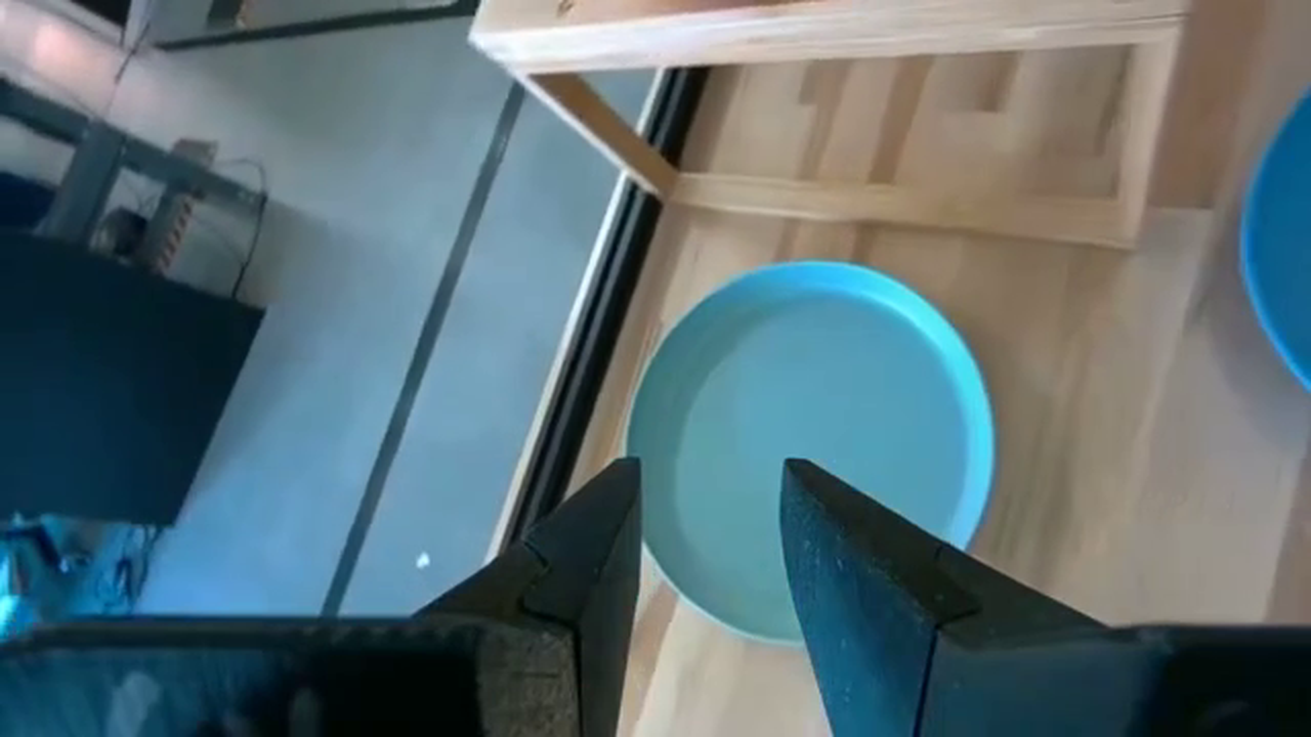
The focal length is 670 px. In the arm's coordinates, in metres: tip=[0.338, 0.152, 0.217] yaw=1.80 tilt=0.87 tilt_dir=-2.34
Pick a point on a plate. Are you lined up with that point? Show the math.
Plate: pixel (816, 369)
Going straight down, the gripper lands at: (963, 566)
Gap right in the image ≈ -0.056 m
Gap up in the image ≈ 0.100 m
Image right, in the arm's axes = (cos(yaw), sin(yaw)) = (cos(1.80), sin(1.80)) = (-0.227, 0.974)
Image up, in the arm's axes = (-sin(yaw), cos(yaw)) = (-0.974, -0.227)
Move = gap right · image right + gap up · image up = -0.056 · (-0.227, 0.974) + 0.100 · (-0.974, -0.227) = (-0.085, -0.077) m
New position = tip + move = (0.338, 0.152) + (-0.085, -0.077) = (0.253, 0.075) m
Distance to move = √((-0.085)² + (-0.077)²) = 0.115 m
Lined up (within 0.02 m)? 0.115 ≥ 0.02, so no
